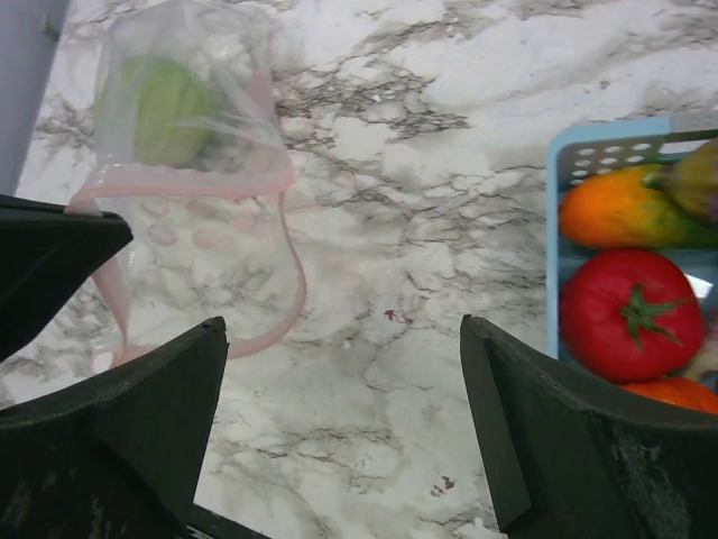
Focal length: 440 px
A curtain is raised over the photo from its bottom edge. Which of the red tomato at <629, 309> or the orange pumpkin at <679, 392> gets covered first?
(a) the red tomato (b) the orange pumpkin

b

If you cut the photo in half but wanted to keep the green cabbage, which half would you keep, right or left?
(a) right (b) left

b

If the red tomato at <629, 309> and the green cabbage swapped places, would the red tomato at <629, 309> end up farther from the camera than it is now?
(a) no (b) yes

b

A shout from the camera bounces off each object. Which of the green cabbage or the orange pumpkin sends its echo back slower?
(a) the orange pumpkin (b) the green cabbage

b

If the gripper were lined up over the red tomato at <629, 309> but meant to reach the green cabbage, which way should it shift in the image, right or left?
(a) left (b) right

a

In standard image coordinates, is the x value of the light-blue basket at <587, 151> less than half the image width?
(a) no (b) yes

a

